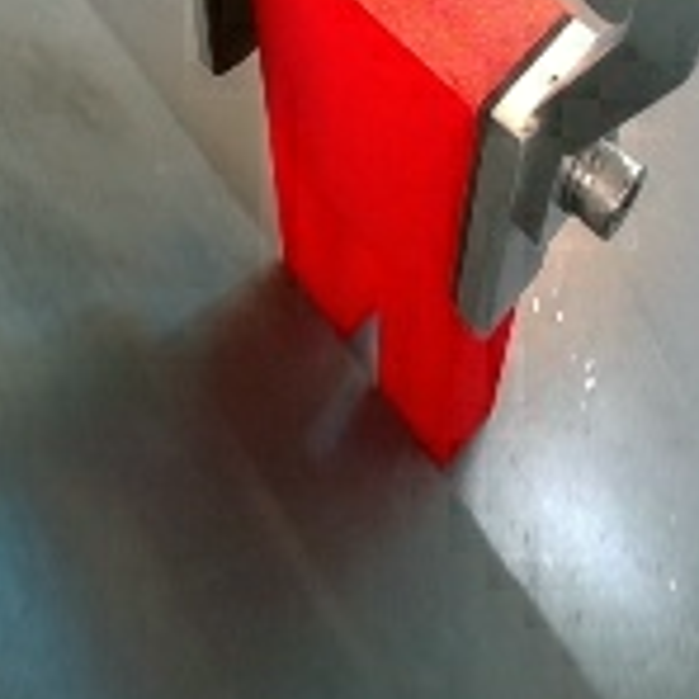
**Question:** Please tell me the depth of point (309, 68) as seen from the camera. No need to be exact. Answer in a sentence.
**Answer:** The depth of point (309, 68) is 0.14m.

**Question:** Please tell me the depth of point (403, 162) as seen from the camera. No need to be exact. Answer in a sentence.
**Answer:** The depth of point (403, 162) is 0.13m.

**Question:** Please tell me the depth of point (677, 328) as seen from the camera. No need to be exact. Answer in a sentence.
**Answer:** The depth of point (677, 328) is 0.21m.

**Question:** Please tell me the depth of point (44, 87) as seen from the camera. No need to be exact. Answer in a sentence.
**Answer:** The depth of point (44, 87) is 0.19m.

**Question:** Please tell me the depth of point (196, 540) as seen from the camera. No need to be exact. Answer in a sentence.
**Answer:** The depth of point (196, 540) is 0.12m.

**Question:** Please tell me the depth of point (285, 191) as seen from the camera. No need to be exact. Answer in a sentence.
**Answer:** The depth of point (285, 191) is 0.18m.

